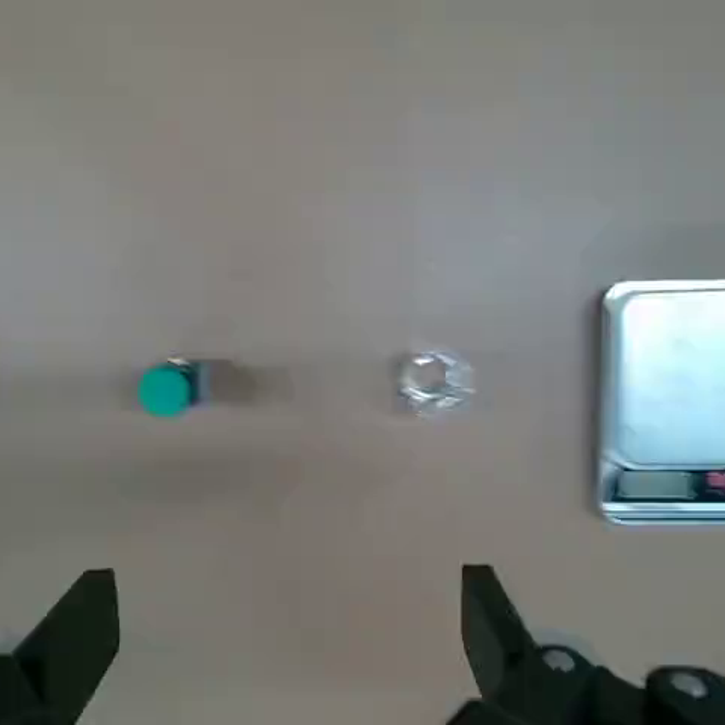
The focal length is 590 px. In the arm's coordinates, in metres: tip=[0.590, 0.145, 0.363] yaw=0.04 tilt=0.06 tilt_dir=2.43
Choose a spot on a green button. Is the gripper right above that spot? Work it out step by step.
Green button: at (165, 385)
Going straight down, the gripper lands at: (337, 398)
Error right in the image: about -0.126 m
Error up in the image: about 0.019 m
Image right, in the arm's axes = (cos(yaw), sin(yaw)) = (cos(0.04), sin(0.04)) = (0.999, 0.040)
Image up, in the arm's axes = (-sin(yaw), cos(yaw)) = (-0.040, 0.999)
Move = error right * image right + error up * image up = -0.126 * (0.999, 0.040) + 0.019 * (-0.040, 0.999) = (-0.127, 0.014) m
Goal = tip + move = (0.590, 0.145) + (-0.127, 0.014) = (0.463, 0.159) m
Distance to move = sqrt((-0.127)^2 + 0.014^2) = 0.128 m
Lined up (within 0.02 m)? 0.128 >= 0.02, so no
